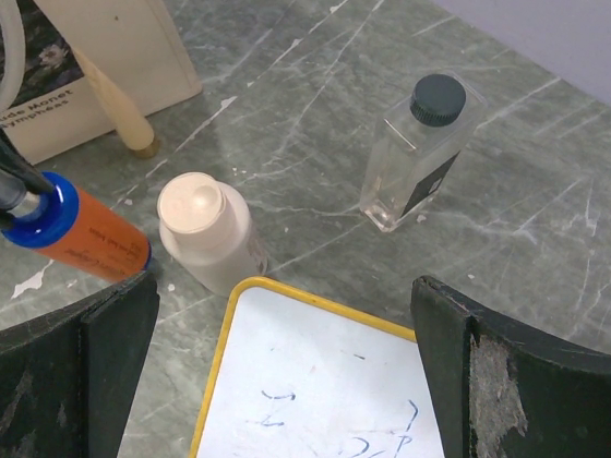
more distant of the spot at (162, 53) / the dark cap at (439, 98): The spot at (162, 53).
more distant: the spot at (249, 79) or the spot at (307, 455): The spot at (249, 79).
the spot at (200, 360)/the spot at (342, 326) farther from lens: The spot at (200, 360).
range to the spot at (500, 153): 476 millimetres.
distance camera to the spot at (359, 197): 462 millimetres.
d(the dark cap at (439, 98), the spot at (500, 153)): 224 millimetres.
